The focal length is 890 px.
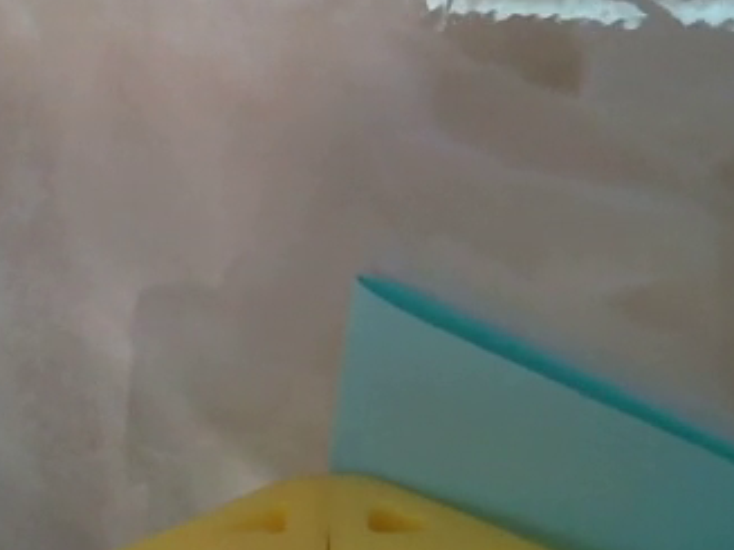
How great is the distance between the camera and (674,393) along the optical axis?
0.231 ft

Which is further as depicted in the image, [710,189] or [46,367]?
[46,367]

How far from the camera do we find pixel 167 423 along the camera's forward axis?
0.364ft

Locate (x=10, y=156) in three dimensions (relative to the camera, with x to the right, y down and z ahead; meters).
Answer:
(-0.046, -0.015, 0.112)

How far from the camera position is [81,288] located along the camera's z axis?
0.11 meters

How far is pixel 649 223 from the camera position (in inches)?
2.62

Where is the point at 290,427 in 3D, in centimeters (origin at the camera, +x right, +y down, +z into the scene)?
(-0.8, 1.6, 9.7)

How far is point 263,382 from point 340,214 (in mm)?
24

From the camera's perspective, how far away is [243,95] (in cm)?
8.5

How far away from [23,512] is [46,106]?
0.07 metres

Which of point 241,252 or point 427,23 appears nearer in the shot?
point 427,23

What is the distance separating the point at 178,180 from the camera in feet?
0.31

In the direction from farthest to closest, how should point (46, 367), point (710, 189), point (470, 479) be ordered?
point (46, 367), point (470, 479), point (710, 189)

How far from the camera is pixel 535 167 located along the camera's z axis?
7.0cm

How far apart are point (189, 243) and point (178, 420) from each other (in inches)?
0.98

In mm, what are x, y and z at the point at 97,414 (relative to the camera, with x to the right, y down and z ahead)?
(-36, 19, 119)

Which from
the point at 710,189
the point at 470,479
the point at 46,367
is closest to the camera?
the point at 710,189

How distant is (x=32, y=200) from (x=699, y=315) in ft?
0.27

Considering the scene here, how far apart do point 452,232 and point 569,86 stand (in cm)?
1.7

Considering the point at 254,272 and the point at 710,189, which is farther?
the point at 254,272

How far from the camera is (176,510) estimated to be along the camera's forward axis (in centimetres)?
11.6

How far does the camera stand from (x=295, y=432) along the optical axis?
0.319ft
